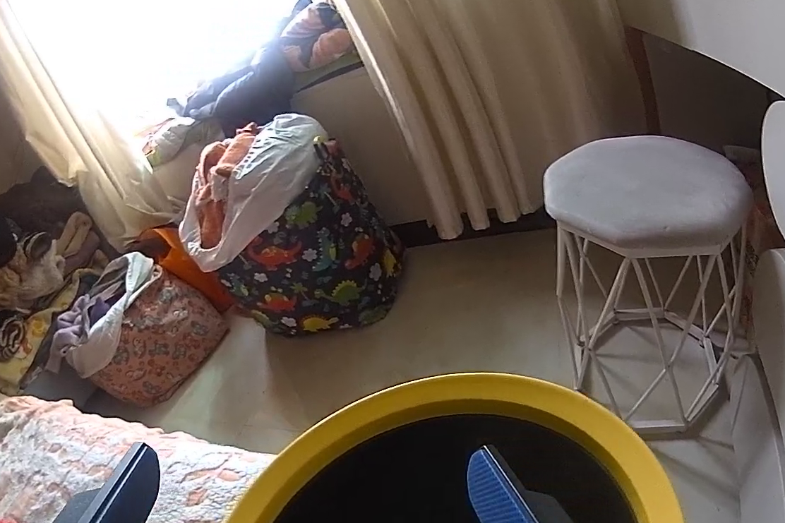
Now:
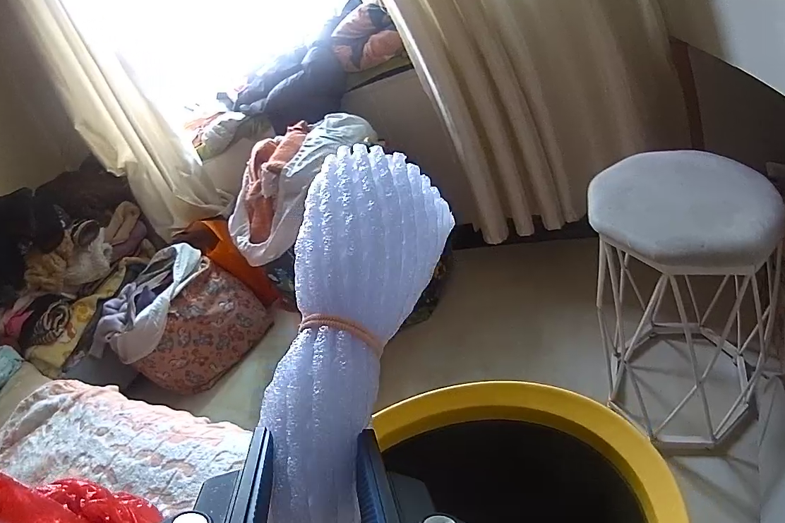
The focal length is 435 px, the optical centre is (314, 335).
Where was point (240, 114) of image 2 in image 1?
[189, 119]
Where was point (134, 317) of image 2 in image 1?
[88, 330]
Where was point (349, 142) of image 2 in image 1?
[298, 142]
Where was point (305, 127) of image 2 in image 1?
[254, 129]
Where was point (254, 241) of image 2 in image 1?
[205, 246]
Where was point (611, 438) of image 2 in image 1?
[586, 426]
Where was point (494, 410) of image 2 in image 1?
[458, 403]
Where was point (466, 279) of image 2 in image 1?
[422, 275]
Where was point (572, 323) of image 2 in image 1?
[532, 314]
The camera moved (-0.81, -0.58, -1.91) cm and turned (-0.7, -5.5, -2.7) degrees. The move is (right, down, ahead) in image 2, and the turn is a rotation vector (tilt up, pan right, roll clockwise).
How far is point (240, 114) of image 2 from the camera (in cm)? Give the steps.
In image 1: (189, 119)
Lens distortion: too large to triangulate
Estimated depth: about 152.1 cm
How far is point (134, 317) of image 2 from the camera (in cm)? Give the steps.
In image 1: (88, 330)
Lens distortion: too large to triangulate
Estimated depth: about 136.5 cm
